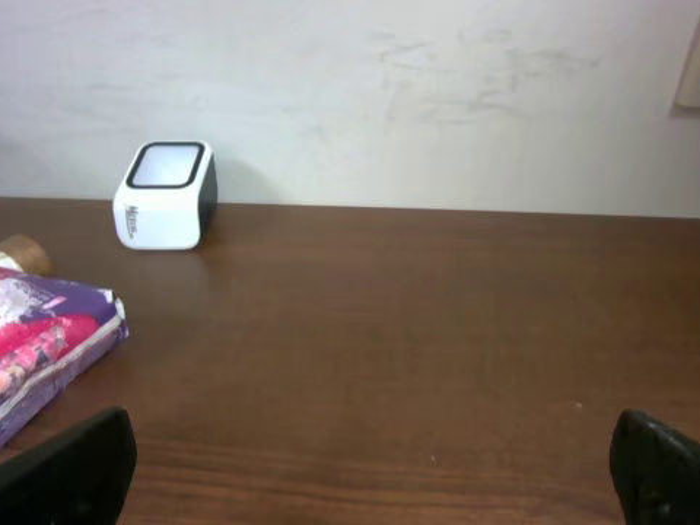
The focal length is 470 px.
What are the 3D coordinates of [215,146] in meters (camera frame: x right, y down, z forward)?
(-0.171, -0.148, 0.608)

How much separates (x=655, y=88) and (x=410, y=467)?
1.671ft

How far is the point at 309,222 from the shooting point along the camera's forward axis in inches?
23.30

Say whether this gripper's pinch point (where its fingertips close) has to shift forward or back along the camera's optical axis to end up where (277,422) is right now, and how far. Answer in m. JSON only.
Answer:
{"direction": "forward", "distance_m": 0.223}

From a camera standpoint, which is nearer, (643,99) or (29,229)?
(643,99)

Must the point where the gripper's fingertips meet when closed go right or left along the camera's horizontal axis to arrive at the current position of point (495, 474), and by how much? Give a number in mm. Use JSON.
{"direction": "right", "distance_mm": 83}

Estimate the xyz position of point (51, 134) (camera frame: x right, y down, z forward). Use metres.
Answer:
(-0.383, -0.164, 0.618)

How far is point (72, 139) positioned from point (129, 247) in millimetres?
206

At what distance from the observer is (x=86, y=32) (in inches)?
21.75

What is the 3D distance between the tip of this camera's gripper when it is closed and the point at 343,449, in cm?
21.8

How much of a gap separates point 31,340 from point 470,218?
47.6 cm

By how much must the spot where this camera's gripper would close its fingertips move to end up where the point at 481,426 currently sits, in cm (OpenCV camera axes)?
(8.4, 7.4, 21.5)

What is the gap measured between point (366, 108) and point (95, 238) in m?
0.353

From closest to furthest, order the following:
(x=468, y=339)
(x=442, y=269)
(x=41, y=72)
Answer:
(x=468, y=339) < (x=442, y=269) < (x=41, y=72)

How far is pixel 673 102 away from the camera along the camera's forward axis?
528 millimetres

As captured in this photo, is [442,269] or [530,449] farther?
[442,269]

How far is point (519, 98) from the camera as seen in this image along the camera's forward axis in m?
0.543

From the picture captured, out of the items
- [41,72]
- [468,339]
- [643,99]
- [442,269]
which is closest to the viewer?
[468,339]

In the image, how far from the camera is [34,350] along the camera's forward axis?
30.7 cm

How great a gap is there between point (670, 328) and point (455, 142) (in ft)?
1.015

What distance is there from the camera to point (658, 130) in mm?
546

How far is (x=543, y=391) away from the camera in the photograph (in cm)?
33.7

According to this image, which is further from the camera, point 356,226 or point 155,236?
point 356,226

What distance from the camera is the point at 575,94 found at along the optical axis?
0.534m

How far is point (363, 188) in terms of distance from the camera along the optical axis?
61.8 centimetres

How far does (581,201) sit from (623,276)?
158mm

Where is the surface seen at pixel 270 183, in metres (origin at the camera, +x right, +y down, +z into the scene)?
(-0.104, -0.105, 0.626)
